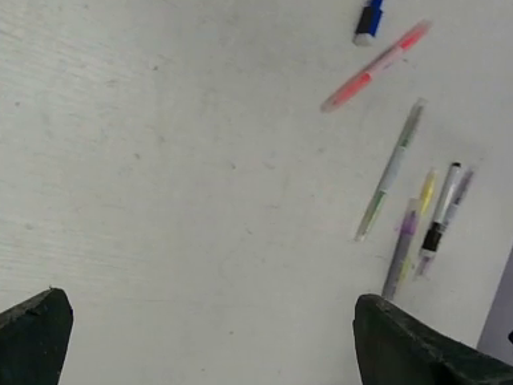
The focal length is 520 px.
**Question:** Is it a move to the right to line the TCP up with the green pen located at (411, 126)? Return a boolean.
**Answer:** True

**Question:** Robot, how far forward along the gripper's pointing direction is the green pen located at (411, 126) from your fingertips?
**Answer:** Roughly 33.9 centimeters

